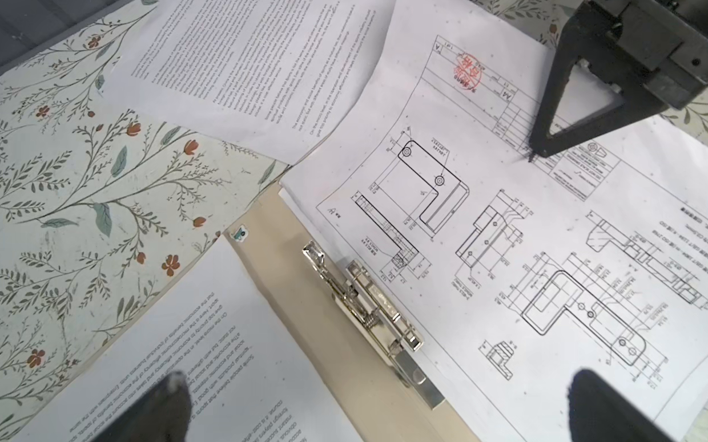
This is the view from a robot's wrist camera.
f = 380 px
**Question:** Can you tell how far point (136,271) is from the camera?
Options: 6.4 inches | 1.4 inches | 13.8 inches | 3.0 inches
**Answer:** 13.8 inches

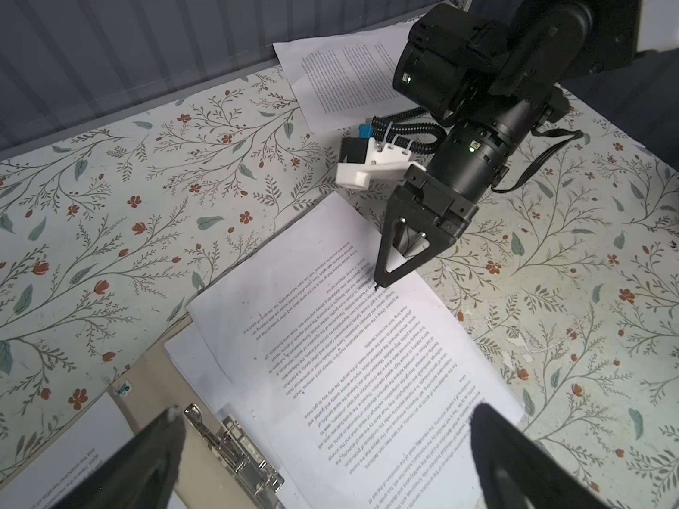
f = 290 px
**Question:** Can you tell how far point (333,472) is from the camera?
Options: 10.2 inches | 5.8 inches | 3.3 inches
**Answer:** 10.2 inches

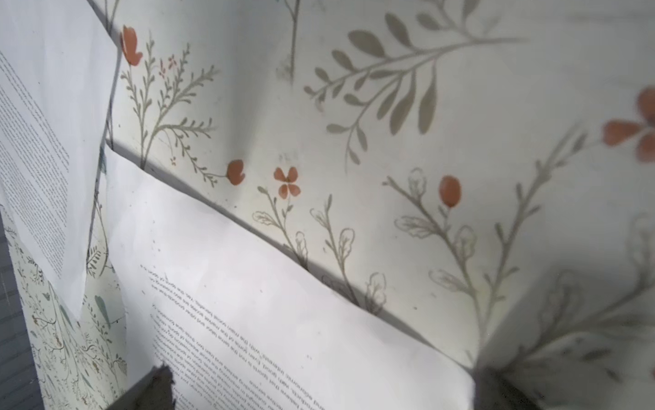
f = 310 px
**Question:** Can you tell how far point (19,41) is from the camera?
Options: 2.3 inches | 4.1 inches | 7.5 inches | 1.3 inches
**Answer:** 7.5 inches

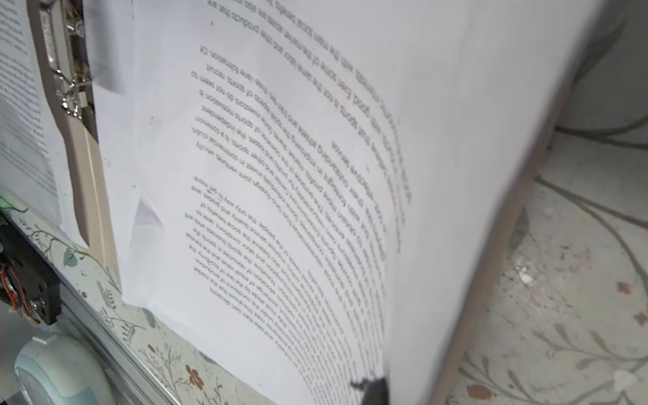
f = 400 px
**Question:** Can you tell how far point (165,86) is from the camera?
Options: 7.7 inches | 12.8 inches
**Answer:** 7.7 inches

